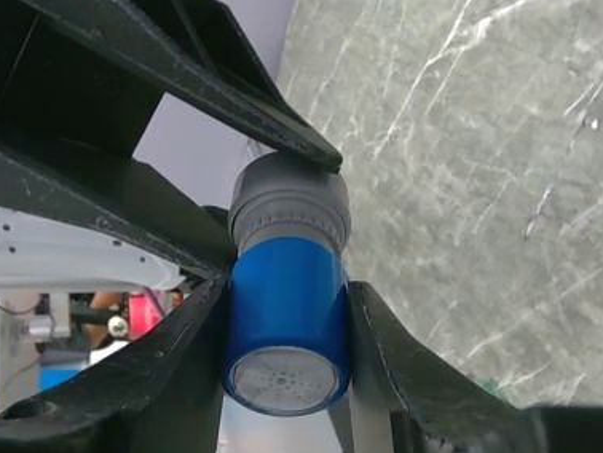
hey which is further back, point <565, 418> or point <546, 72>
Point <546, 72>

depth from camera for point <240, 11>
Around 80 centimetres

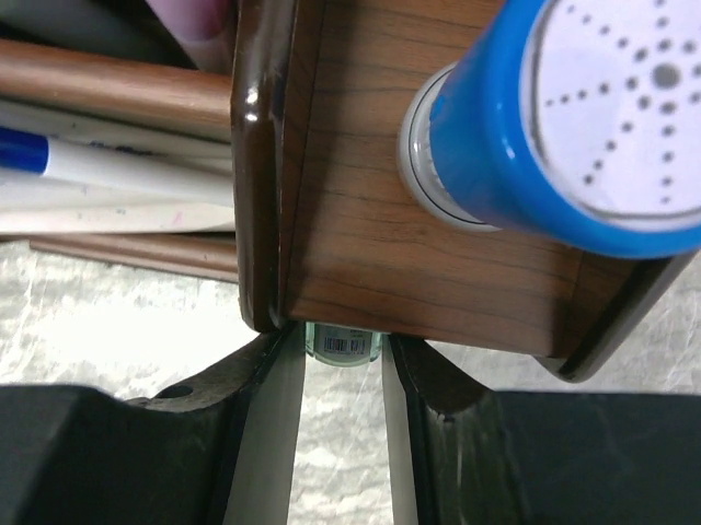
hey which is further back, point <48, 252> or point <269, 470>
Point <48, 252>

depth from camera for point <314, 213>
Around 10 centimetres

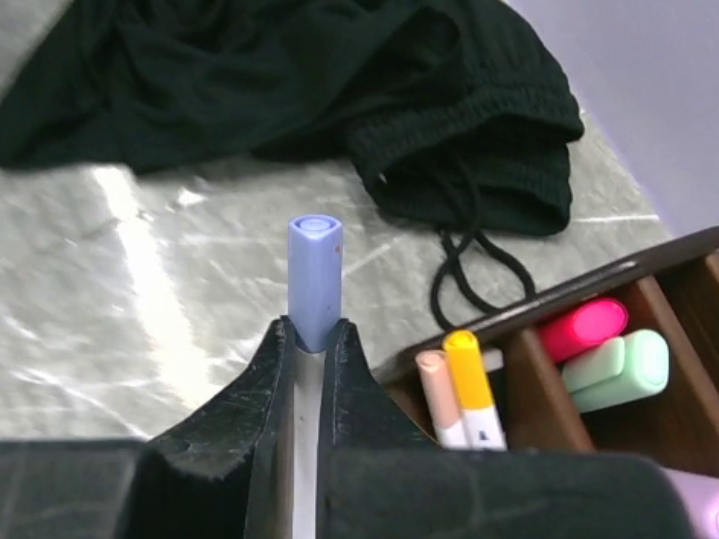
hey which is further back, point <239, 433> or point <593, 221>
Point <593, 221>

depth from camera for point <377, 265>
Around 35 centimetres

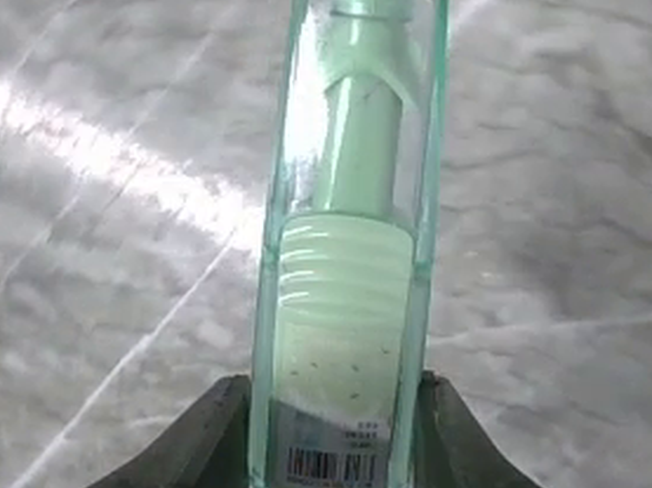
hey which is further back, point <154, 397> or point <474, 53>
Point <154, 397>

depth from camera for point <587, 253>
Around 21 centimetres

